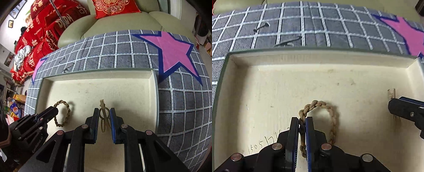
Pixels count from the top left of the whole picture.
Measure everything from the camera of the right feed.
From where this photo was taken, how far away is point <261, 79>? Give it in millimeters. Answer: 154 mm
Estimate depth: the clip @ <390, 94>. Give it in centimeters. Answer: 17.2 cm
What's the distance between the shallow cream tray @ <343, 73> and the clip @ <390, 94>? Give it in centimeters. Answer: 7.8 cm
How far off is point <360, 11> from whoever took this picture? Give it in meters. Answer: 0.257 m
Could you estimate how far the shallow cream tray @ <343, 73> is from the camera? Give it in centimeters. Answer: 17.4 cm
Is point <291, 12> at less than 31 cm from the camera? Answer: Yes
